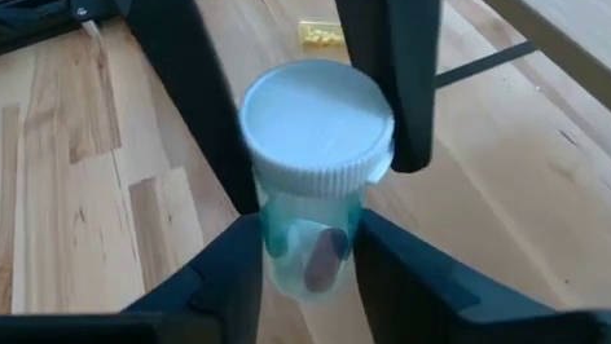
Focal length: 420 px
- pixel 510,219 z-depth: 27.0 centimeters
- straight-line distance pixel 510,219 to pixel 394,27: 22.5 centimeters
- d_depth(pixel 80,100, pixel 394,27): 27.6 centimeters
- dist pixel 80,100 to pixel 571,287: 38.8 centimeters
